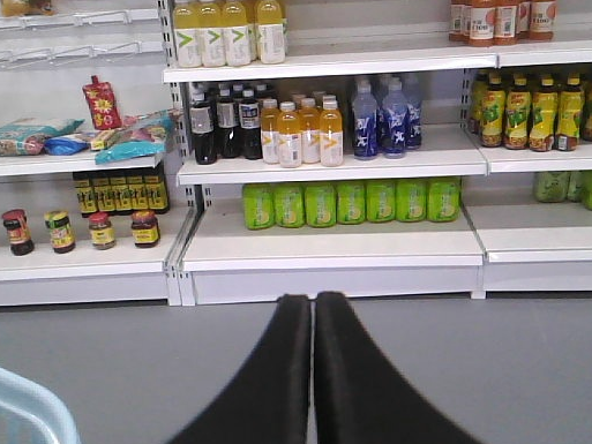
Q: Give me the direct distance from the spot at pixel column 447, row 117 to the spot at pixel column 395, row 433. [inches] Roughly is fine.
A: 75 in
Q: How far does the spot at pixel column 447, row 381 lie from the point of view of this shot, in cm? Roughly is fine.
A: 144 cm
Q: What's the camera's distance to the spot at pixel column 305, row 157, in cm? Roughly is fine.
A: 165 cm
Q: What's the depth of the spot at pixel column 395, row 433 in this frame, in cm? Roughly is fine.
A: 7 cm
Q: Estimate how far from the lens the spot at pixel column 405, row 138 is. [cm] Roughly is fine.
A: 168 cm
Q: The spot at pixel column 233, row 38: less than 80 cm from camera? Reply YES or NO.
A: NO
